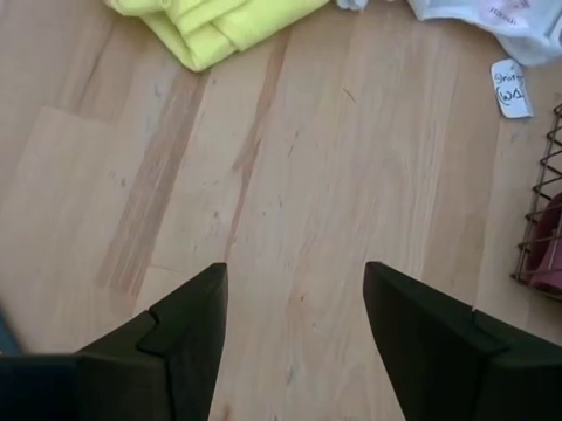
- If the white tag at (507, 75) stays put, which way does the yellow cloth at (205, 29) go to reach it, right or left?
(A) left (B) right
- (B) right
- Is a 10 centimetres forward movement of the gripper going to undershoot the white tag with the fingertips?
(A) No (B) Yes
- (B) Yes
